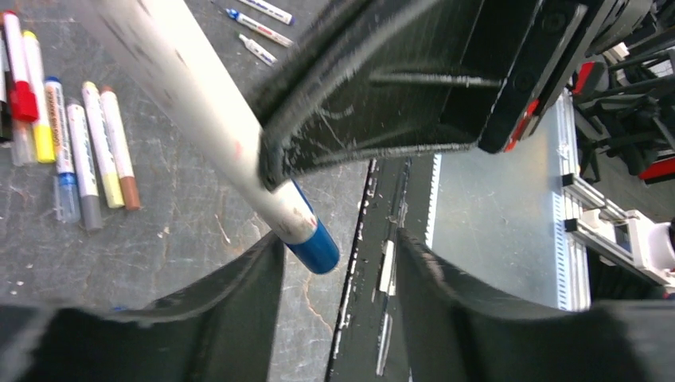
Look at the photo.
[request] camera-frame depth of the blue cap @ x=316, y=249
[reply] Approx. 122 millimetres
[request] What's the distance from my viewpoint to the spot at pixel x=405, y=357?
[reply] Approx. 74 millimetres
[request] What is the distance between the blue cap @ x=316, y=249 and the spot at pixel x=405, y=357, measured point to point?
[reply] Approx. 55 millimetres
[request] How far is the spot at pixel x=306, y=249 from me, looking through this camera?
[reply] Approx. 119 millimetres
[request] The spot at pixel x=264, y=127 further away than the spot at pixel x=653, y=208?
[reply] Nope
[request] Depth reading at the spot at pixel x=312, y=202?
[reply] Approx. 429 millimetres
